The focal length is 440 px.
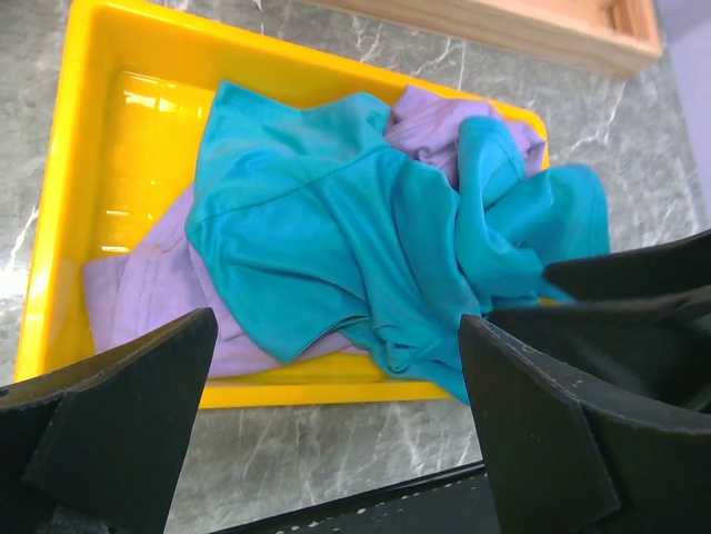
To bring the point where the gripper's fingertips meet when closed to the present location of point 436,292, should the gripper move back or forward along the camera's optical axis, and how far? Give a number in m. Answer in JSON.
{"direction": "forward", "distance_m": 0.137}

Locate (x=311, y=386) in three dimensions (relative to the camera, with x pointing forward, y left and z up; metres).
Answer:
(0.268, 0.026, -0.072)

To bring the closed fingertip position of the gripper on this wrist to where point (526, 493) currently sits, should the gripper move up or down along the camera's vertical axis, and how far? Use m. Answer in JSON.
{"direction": "down", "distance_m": 0.030}

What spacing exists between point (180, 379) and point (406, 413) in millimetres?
271

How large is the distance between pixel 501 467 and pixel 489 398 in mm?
17

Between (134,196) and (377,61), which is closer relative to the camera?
(134,196)

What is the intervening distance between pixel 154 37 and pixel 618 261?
1.060 ft

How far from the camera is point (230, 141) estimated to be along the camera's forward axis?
1.070ft

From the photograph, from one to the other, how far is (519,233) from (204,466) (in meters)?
0.265

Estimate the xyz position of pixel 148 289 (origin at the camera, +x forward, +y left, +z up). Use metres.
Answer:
(0.289, 0.137, -0.013)

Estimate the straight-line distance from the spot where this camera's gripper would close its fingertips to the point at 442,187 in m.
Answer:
0.144

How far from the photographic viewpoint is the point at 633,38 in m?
0.535

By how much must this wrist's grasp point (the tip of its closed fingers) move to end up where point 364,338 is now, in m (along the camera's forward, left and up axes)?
(0.182, -0.014, -0.035)

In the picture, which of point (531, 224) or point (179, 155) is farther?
point (179, 155)

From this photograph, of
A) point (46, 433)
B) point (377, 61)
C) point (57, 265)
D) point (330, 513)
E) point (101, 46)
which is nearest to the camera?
point (46, 433)

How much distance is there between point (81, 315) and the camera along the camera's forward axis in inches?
10.70

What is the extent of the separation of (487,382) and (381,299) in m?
0.192

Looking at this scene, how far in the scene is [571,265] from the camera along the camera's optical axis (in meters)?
0.262

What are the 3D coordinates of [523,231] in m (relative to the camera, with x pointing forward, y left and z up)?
(0.289, -0.113, 0.025)

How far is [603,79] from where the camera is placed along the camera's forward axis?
21.57 inches

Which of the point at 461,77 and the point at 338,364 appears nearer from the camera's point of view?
the point at 338,364

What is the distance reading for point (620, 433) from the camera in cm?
5.9

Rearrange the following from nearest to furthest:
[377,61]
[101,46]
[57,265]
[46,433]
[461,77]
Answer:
[46,433], [57,265], [101,46], [377,61], [461,77]

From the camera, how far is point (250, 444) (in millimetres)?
308

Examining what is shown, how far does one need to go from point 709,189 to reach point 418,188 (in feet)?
1.827

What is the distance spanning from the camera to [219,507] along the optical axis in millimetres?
293

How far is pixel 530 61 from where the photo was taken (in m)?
0.498
